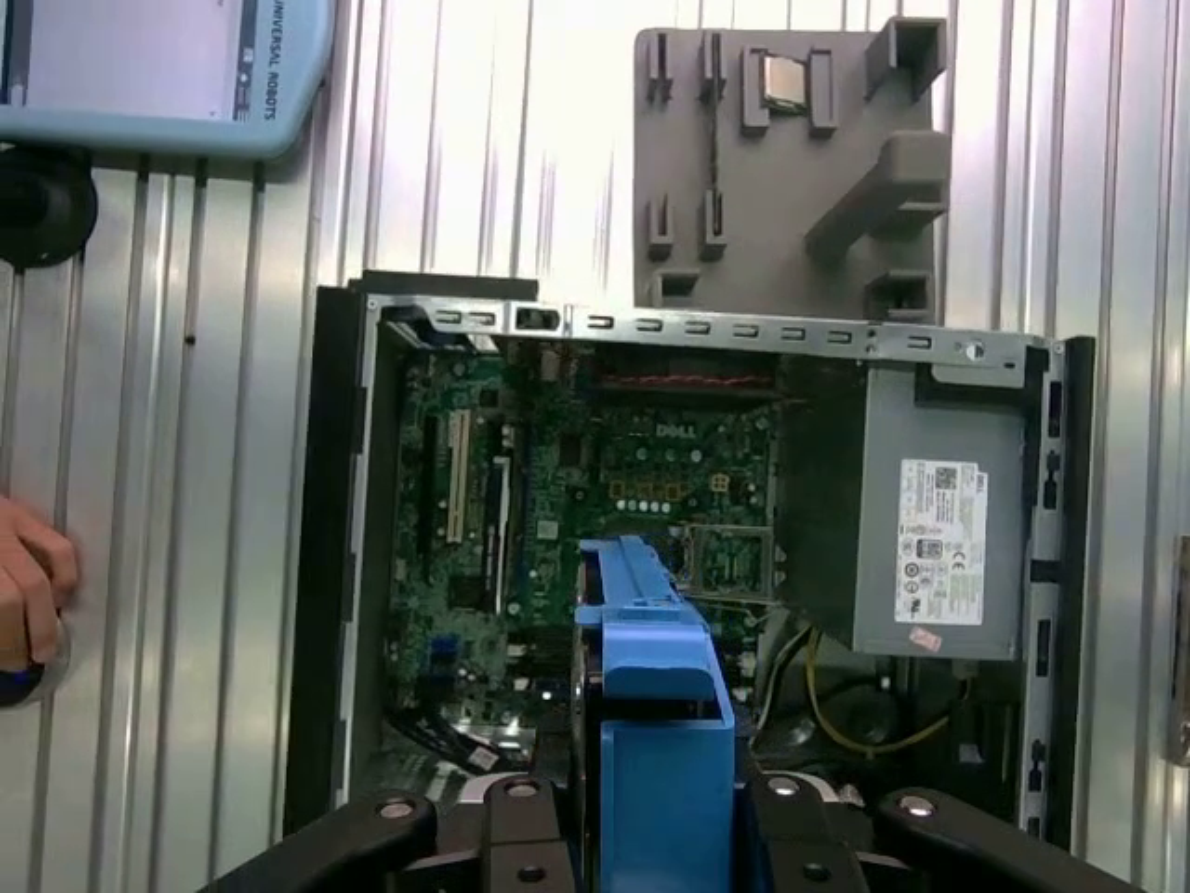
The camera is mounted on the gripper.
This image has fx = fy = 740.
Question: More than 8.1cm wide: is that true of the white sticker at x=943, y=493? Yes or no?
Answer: no

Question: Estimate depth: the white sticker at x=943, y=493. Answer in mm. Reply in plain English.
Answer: The white sticker at x=943, y=493 has a depth from the camera of 351mm.

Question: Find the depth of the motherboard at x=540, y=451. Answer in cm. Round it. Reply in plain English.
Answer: The motherboard at x=540, y=451 sits 49cm from the camera.

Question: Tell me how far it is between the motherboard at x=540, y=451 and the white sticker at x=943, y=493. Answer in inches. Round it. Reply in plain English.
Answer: The direct distance between the motherboard at x=540, y=451 and the white sticker at x=943, y=493 works out to 10in.

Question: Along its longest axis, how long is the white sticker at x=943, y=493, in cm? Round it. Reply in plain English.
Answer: The actual length of the white sticker at x=943, y=493 is close to 8cm.

